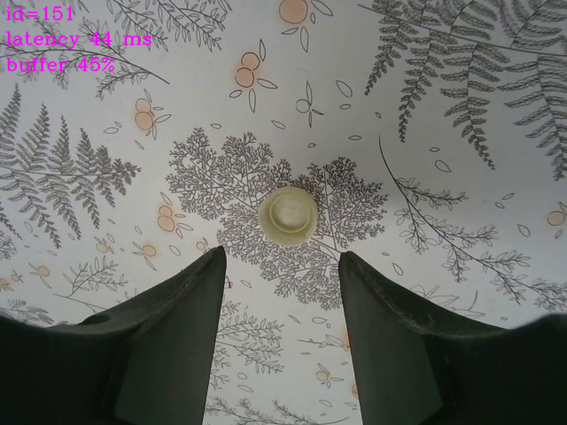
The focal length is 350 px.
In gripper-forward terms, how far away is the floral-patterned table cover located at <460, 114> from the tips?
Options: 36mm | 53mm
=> 53mm
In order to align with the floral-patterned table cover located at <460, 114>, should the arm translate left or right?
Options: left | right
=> right
